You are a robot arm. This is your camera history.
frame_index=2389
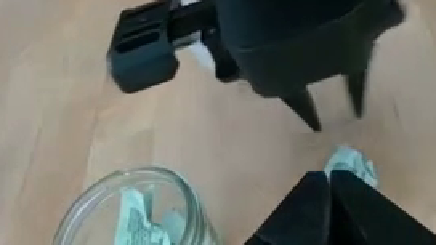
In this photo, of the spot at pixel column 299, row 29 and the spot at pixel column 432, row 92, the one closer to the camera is the spot at pixel column 299, row 29.
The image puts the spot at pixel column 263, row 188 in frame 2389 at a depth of 28.3 cm.
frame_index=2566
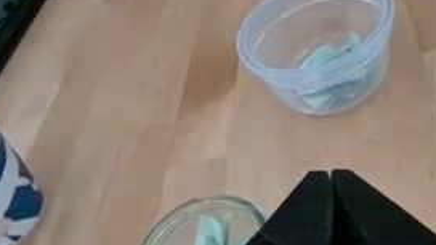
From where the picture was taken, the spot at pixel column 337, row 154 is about 31.3 cm away.
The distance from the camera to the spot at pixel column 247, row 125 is 36.4 cm.
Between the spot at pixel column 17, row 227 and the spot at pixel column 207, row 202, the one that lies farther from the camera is the spot at pixel column 17, row 227.
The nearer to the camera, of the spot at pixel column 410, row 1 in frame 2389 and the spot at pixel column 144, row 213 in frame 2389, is the spot at pixel column 144, row 213 in frame 2389.
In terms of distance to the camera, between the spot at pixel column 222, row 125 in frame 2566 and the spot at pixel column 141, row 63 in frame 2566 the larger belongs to the spot at pixel column 141, row 63 in frame 2566.
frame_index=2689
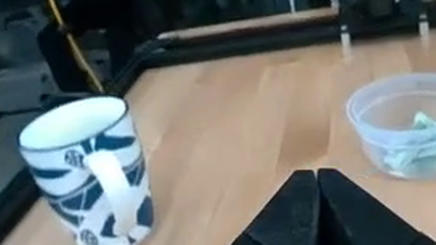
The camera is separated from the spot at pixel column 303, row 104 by 56.9 cm.
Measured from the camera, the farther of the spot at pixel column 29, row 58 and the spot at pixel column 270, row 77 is the spot at pixel column 29, row 58.
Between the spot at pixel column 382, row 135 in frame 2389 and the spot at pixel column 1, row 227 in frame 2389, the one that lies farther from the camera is the spot at pixel column 1, row 227 in frame 2389.
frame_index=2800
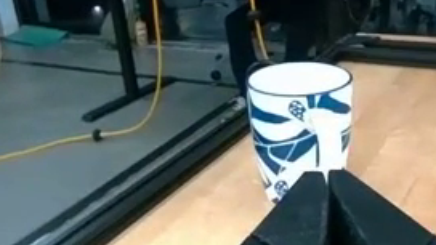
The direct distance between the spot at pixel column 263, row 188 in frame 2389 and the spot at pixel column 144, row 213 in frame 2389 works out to 6.8 cm.
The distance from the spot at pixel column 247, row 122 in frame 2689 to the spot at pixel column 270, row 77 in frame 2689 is 11.6 cm.
